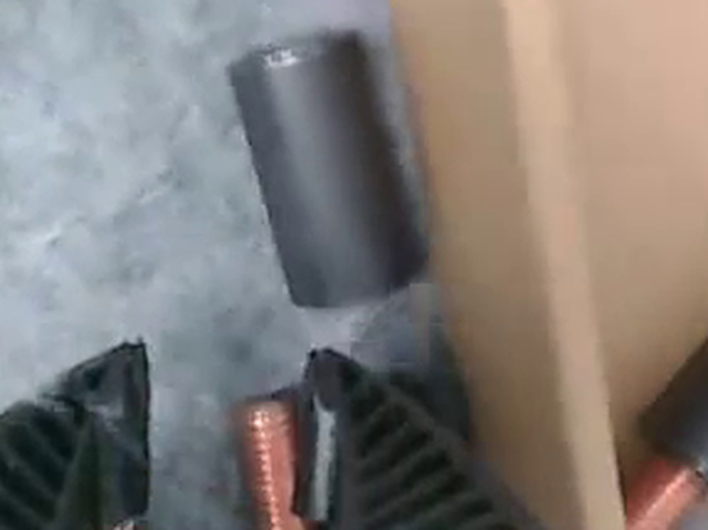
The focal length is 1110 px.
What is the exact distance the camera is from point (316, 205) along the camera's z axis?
15.0 centimetres

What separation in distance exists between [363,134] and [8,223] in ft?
0.16

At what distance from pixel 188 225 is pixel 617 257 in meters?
0.07

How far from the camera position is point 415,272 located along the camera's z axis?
0.537 ft

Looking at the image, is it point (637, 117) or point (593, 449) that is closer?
point (593, 449)

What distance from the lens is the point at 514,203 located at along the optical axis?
0.14m

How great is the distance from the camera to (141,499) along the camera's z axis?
122mm

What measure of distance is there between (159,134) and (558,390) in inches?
2.51

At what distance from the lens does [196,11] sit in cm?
15.3

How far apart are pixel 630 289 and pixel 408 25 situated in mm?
58

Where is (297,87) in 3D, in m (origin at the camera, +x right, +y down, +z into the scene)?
(-0.008, -0.024, 0.147)

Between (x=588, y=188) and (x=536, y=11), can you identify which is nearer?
(x=536, y=11)

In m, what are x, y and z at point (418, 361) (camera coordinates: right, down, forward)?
(0.010, 0.015, 0.171)

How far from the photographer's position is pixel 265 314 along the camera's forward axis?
0.16m

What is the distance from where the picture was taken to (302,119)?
0.484 feet

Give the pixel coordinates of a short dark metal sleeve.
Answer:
(319,168)

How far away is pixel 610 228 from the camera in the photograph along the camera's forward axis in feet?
0.59

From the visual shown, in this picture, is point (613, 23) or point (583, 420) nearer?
point (583, 420)
